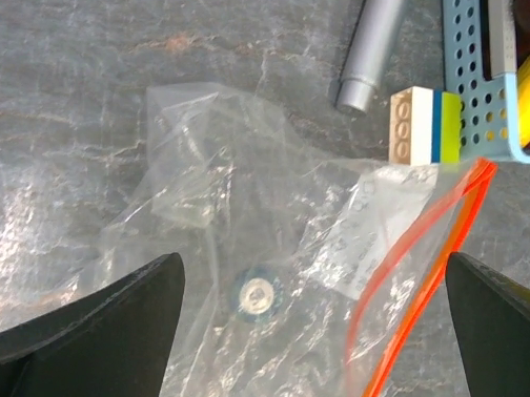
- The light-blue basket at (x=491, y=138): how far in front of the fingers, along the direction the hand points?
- about 0.185 m
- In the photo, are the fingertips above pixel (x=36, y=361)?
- yes
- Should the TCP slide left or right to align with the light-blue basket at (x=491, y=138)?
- right
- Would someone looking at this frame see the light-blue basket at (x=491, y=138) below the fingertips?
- no
